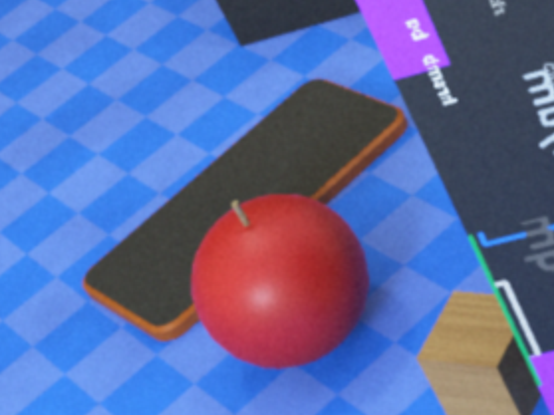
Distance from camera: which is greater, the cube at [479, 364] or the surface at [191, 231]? The surface at [191, 231]
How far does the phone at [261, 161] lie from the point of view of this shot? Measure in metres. 0.696 metres
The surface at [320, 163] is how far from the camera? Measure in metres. 0.677 metres
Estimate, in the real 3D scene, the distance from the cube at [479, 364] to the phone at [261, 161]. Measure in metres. 0.204 metres
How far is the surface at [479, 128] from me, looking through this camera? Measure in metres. 0.313 metres
